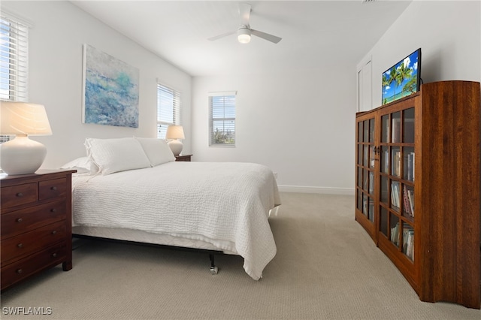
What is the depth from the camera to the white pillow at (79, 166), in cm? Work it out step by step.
Edges: (61, 166), (98, 169)
Real size across the view ≈ 37.4 cm
Size in pixels = √((98 − 61)² + (169 − 166)²) = 37 px
Focal length ≈ 240 px
Depth = focal length × real size ÷ size in pixels = 240 × 37.4 ÷ 37 = 242.6 cm
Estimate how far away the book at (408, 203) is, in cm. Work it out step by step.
Edges: (408, 186), (408, 215)
Real size across the view ≈ 21.9 cm
Size in pixels = 215 − 186 = 29 px
Depth = focal length × real size ÷ size in pixels = 240 × 21.9 ÷ 29 = 181.2 cm
